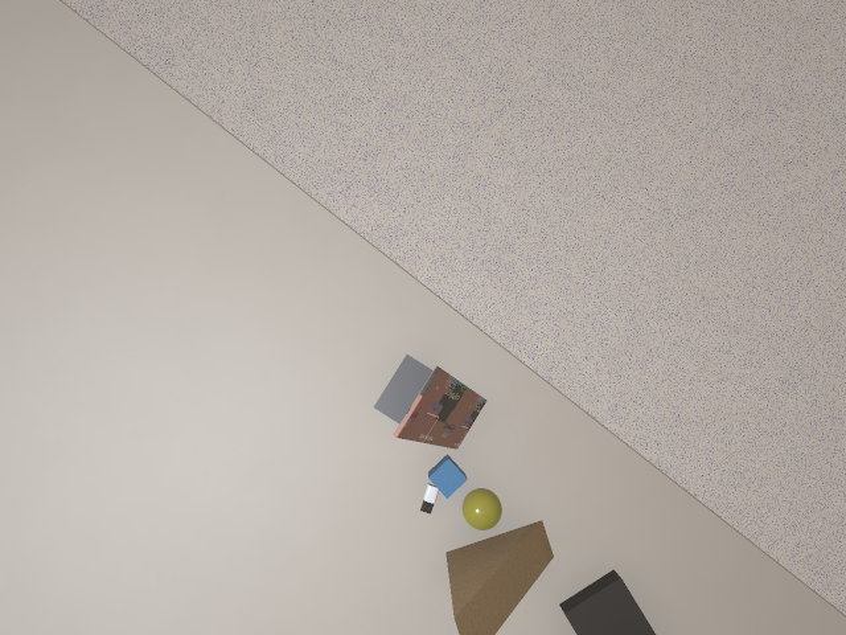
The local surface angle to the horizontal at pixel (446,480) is 0°.
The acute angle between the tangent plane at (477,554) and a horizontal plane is 90°.
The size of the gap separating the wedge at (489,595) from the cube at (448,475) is 61 mm.
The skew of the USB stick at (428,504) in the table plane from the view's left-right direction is 71°.
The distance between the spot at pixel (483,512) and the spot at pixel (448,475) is 51 mm.
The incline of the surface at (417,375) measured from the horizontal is 0°.
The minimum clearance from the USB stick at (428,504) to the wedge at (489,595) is 46 mm.
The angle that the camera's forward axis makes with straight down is 5°.
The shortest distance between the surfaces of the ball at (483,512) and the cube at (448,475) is 13 mm.
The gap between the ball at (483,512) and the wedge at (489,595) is 17 mm.
